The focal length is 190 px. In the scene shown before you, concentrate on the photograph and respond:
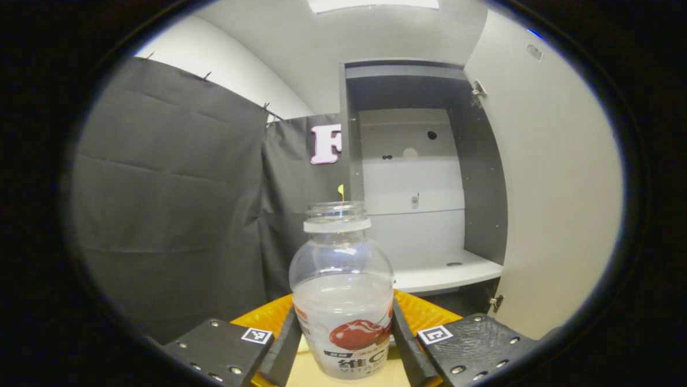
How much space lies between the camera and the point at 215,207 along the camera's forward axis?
0.784 meters

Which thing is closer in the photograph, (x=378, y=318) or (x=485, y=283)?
(x=378, y=318)

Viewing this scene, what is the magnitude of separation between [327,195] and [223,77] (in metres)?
1.536

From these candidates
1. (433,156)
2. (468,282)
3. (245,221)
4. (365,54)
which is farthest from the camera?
(365,54)

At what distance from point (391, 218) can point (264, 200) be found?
78.1 centimetres

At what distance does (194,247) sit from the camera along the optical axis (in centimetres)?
63.0

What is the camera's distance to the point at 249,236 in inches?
36.30

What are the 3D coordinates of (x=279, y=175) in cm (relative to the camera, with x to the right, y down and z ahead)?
(-39.6, -12.4, 109.4)

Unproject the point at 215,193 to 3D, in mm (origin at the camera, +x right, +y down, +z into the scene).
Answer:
(-661, -3, 796)

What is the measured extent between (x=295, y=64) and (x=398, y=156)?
2185mm

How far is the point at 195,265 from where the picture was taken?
605 mm

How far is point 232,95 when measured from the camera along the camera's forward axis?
0.925 metres

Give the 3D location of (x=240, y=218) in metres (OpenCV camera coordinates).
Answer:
(-0.569, 0.154, 0.906)

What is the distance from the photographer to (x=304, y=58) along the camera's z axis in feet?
5.463

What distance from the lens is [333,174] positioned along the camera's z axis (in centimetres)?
112.6

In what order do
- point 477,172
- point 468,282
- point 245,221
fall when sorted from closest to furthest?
point 468,282
point 477,172
point 245,221

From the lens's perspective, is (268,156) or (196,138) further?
(268,156)

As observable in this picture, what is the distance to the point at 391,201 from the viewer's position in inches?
24.61

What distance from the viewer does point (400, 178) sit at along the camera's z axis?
2.066ft

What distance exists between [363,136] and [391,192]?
0.264 m

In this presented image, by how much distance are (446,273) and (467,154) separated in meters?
0.431

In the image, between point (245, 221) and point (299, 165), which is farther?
point (299, 165)

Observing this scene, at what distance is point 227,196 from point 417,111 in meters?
1.028
